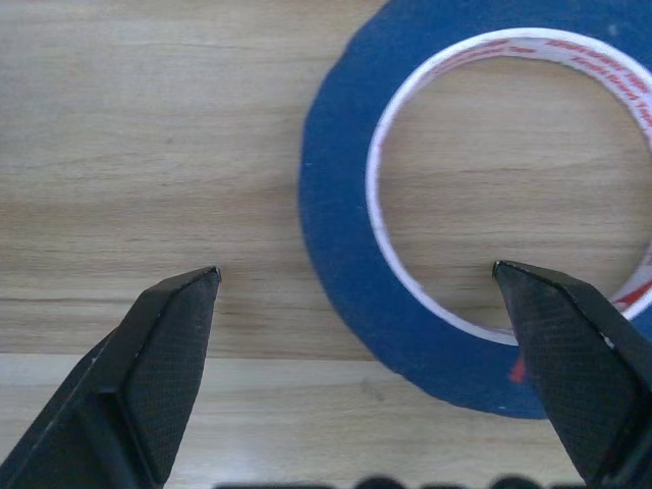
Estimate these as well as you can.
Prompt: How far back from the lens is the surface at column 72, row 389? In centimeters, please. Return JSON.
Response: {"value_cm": 6.0}

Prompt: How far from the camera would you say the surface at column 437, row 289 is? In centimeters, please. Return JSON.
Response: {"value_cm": 11.2}

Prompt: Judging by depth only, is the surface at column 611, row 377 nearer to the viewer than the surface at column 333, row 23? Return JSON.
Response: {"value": true}

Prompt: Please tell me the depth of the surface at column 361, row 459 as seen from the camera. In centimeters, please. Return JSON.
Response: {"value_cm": 11.3}

